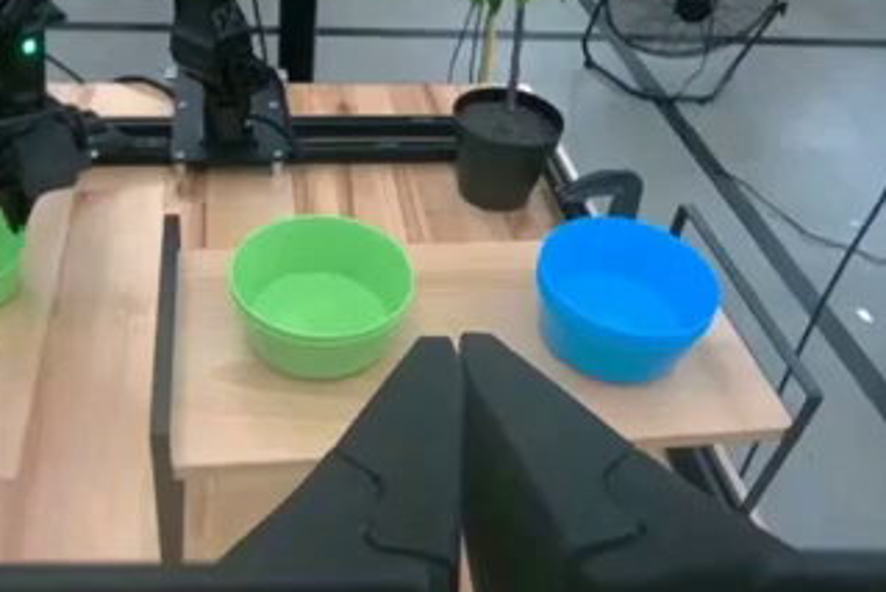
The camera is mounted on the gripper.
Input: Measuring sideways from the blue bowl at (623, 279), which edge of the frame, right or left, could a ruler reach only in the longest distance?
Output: Left
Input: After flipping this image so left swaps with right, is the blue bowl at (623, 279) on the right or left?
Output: Left
